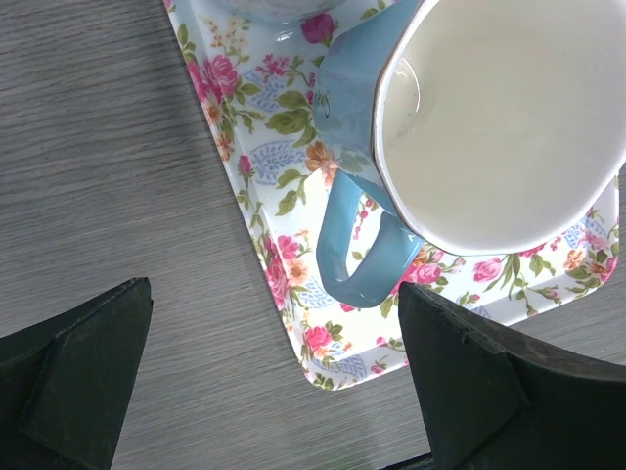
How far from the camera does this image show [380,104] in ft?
0.354

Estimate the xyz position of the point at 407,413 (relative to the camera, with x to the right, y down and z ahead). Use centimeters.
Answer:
(6.8, 13.0, 31.1)

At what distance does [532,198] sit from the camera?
0.138 meters

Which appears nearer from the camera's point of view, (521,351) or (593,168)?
(521,351)

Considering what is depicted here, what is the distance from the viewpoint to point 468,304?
285mm

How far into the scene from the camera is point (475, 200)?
0.478ft

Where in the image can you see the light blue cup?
(512, 108)

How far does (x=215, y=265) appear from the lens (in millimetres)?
237

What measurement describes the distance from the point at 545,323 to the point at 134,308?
289mm

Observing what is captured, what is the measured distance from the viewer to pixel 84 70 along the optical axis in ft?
0.621

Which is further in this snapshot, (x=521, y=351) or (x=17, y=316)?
(x=17, y=316)

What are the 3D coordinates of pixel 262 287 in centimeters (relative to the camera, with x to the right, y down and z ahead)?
(-3.0, 3.1, 24.9)

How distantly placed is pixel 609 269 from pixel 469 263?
9.2 cm

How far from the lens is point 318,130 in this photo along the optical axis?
8.08 inches

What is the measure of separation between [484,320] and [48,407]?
101mm

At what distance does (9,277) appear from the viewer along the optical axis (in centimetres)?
21.2

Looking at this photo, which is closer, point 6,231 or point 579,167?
point 579,167

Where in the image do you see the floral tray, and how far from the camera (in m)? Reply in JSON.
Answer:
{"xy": [257, 127], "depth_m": 0.215}

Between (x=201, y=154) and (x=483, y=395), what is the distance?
17.3 cm
